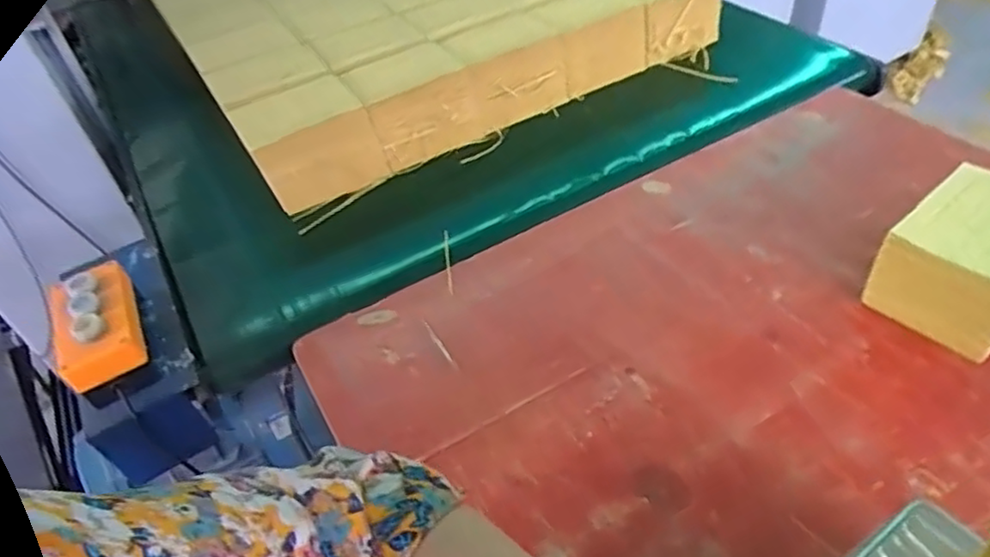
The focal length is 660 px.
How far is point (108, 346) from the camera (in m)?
0.667
